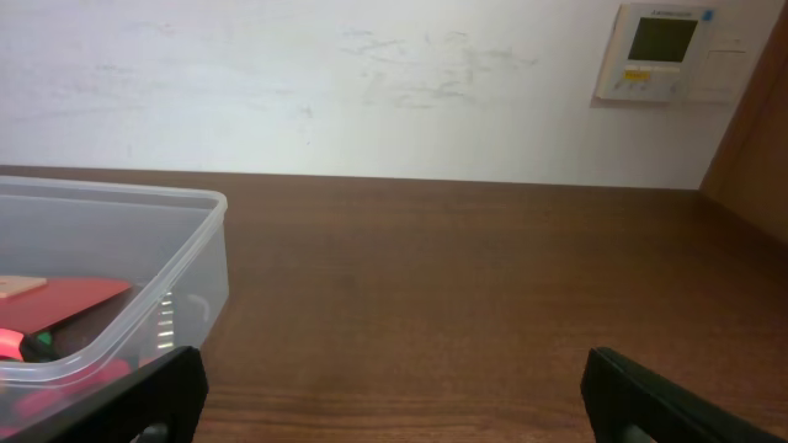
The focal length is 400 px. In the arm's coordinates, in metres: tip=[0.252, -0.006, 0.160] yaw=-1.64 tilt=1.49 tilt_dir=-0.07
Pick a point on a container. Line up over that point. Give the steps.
Container: at (203, 289)
Spot straight below the gripper: below the image
Error right in the image ≈ -0.135 m
Error up in the image ≈ 0.169 m
Image right, in the arm's axes = (cos(yaw), sin(yaw)) = (cos(-1.64), sin(-1.64)) = (-0.069, -0.998)
Image up, in the arm's axes = (-sin(yaw), cos(yaw)) = (0.998, -0.069)
Move = error right · image right + error up · image up = -0.135 · (-0.069, -0.998) + 0.169 · (0.998, -0.069) = (0.178, 0.123) m
Goal = tip + move = (0.252, -0.006) + (0.178, 0.123) = (0.430, 0.117) m
Distance to move = √(0.178² + 0.123²) = 0.216 m
Already lined up (within 0.02 m)? 0.216 ≥ 0.02, so no
